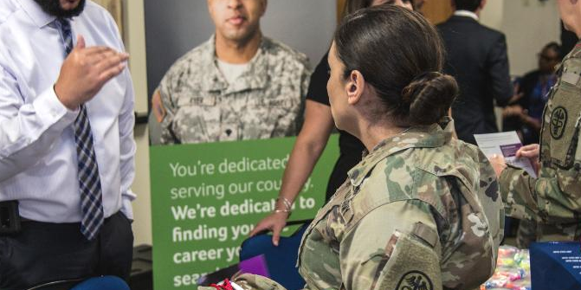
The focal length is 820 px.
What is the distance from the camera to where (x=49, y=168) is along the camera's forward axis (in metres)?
2.31

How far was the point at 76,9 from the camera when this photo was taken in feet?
7.86

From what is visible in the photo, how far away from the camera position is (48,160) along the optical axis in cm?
231

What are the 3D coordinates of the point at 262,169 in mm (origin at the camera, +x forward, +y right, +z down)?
(3415, -116, 101)

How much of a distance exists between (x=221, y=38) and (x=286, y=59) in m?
0.29

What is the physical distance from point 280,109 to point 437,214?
2.13 metres

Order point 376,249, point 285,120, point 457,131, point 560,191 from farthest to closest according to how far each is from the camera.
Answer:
point 457,131 > point 285,120 > point 560,191 > point 376,249

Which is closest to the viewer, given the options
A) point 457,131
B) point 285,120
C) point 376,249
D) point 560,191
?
point 376,249

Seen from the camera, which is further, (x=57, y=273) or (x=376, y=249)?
(x=57, y=273)

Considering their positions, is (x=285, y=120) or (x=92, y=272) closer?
(x=92, y=272)

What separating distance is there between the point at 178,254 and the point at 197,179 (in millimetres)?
311

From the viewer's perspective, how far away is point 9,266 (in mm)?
2284

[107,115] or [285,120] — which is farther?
[285,120]

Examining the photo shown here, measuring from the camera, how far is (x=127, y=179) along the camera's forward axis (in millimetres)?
2644

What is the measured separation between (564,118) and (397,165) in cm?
107

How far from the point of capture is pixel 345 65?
4.53ft

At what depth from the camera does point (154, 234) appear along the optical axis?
3.26 m

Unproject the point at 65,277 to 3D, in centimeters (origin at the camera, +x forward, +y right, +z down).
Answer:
(236, -65, 38)

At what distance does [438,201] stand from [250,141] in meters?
2.12

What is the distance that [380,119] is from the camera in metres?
1.38

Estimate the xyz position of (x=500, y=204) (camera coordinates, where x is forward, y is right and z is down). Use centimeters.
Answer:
(147, 38, 11)

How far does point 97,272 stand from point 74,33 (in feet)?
2.39

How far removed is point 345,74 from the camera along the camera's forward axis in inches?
54.4
